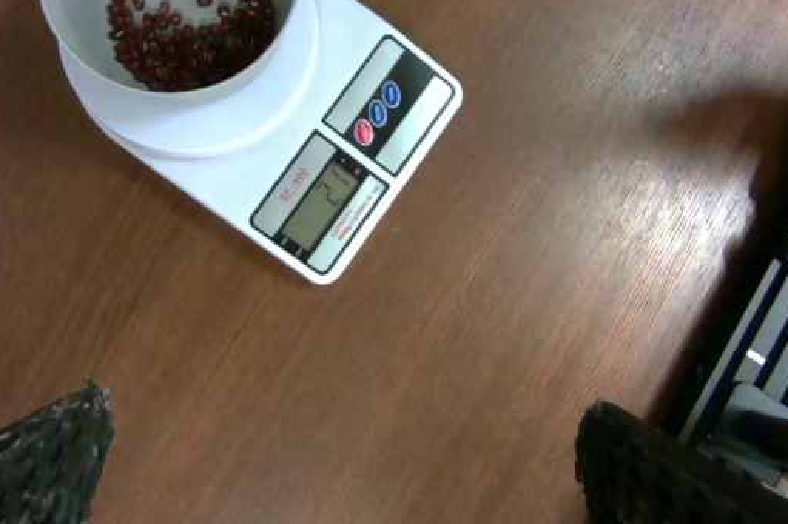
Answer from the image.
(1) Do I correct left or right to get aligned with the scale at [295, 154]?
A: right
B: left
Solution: B
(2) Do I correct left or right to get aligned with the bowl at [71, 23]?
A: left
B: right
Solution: A
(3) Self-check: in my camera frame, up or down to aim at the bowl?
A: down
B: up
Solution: B
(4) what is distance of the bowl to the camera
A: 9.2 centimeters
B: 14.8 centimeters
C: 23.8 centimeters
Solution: C
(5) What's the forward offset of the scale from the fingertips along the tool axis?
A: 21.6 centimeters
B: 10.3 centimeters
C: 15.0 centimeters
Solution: A
